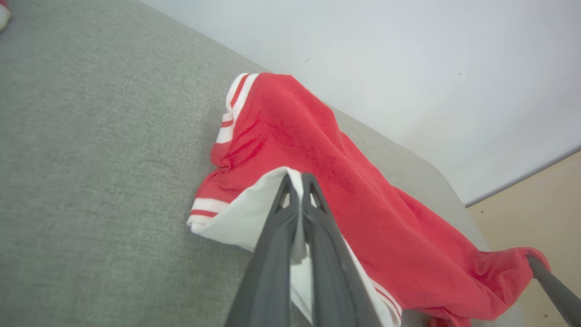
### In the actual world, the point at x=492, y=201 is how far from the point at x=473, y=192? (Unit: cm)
About 8.6cm.

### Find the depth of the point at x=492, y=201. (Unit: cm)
Somewhere near 101.8cm.

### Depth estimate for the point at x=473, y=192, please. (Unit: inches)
Roughly 41.6in from the viewpoint.

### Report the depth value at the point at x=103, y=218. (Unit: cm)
The camera is 11.6cm from the point at x=103, y=218.

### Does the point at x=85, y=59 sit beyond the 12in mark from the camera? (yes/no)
No

